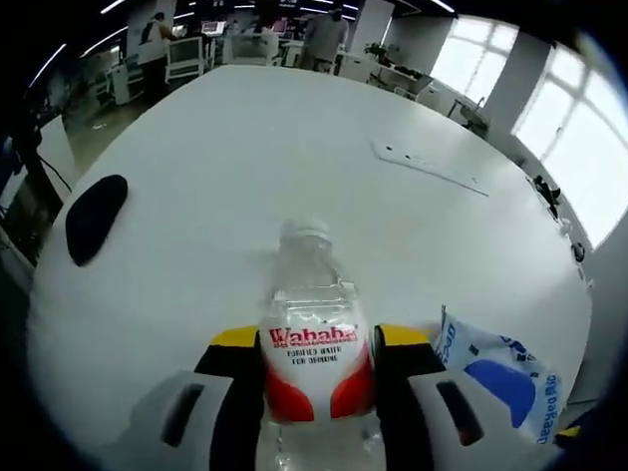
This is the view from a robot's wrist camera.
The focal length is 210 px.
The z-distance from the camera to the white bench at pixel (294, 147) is ten inches.
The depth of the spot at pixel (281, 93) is fifteen inches.
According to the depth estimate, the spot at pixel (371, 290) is six inches from the camera.
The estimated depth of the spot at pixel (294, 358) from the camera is three inches.
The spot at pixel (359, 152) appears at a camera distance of eleven inches.
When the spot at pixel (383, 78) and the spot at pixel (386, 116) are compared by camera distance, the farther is the spot at pixel (383, 78).
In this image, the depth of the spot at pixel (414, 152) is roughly thirteen inches.
